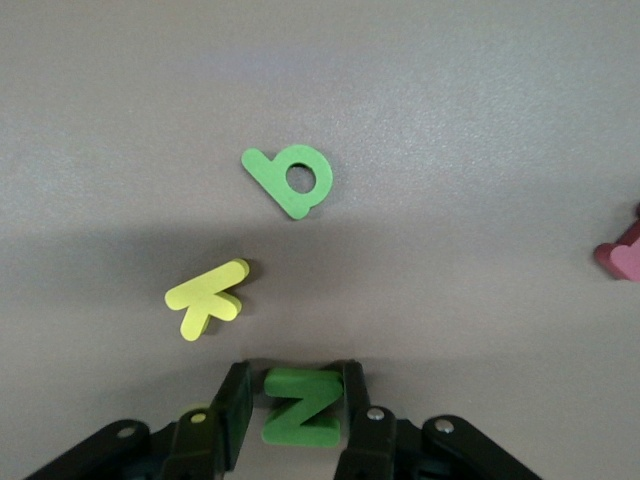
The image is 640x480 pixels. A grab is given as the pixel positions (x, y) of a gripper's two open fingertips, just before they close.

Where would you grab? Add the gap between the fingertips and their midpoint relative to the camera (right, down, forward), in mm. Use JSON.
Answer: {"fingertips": [[244, 210], [342, 132]], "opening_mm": 47, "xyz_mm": [-11, -26, 146]}

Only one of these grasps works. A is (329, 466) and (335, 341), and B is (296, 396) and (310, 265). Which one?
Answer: A

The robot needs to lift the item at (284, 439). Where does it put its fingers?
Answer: [[288, 472], [307, 327]]

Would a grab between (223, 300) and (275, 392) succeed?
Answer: No

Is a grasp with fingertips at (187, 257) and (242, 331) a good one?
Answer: Yes

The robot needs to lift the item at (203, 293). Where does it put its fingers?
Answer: [[191, 247], [241, 343]]

